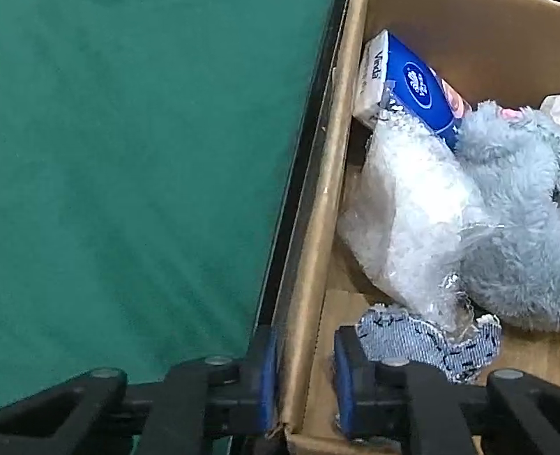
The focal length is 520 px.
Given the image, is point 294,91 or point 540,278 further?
point 294,91

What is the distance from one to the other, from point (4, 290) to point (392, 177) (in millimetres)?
204

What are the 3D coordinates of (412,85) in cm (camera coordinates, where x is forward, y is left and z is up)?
(22.7, -6.0, 6.5)

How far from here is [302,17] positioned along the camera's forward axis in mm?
343

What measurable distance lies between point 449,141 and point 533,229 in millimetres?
66

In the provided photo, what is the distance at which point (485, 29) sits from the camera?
0.23 m

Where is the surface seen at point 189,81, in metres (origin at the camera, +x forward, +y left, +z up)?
(0.314, 0.058, 0.092)

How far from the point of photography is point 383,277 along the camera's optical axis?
0.631ft

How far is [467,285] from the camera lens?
202mm

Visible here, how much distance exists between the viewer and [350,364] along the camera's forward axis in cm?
10.9

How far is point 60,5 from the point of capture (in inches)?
13.93

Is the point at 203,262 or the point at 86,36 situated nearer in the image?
the point at 203,262

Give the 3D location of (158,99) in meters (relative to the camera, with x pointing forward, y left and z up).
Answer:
(0.308, 0.075, 0.078)

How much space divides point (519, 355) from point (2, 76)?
1.188ft

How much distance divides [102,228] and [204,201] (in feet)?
0.19

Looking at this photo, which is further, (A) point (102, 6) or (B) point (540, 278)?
(A) point (102, 6)

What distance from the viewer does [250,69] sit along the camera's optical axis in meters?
0.32

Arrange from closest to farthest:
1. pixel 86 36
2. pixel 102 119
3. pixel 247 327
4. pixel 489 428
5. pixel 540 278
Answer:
1. pixel 489 428
2. pixel 540 278
3. pixel 247 327
4. pixel 102 119
5. pixel 86 36

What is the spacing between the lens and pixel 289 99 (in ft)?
1.01

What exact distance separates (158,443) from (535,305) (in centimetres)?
16.1

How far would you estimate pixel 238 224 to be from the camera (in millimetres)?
267

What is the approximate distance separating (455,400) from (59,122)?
0.952 feet

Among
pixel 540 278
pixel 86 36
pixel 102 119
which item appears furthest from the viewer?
pixel 86 36
